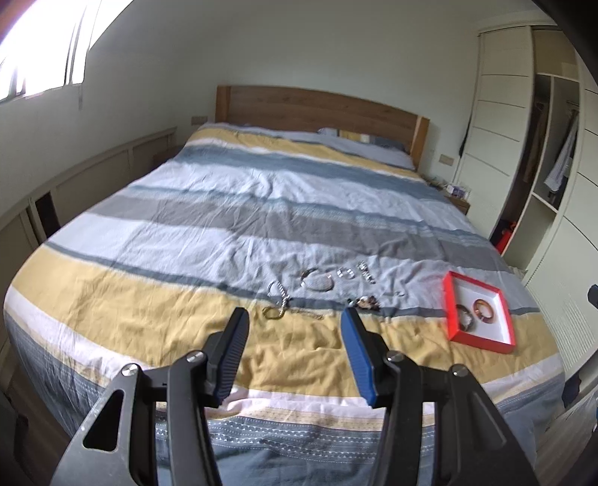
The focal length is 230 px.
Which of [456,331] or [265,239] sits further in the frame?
[265,239]

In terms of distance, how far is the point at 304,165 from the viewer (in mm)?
1206

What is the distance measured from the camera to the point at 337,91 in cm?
161.0

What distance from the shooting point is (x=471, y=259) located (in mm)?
641

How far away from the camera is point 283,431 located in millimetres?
217

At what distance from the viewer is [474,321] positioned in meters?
0.423

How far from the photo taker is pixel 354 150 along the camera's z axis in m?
1.559

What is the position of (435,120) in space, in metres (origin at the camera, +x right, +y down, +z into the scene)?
(1.253, -1.138, 1.633)

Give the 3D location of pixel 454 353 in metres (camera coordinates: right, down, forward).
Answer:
(0.318, 0.219, 0.351)

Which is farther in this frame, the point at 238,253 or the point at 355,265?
the point at 355,265

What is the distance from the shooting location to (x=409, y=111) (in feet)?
5.335

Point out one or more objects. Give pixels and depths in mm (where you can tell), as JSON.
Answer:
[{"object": "silver chain", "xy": [280, 292]}, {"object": "red box", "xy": [447, 300], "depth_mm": 463}, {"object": "gold chain", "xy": [274, 313]}, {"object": "silver bangle", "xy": [316, 281]}, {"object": "low cabinet", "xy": [73, 187]}, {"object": "amber bangle", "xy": [485, 309]}]

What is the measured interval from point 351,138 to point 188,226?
5.067ft

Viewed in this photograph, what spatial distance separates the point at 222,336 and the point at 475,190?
7.380ft

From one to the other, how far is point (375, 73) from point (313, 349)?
2.061m

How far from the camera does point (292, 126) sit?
175.0 cm

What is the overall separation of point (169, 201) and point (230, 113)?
4.693 feet
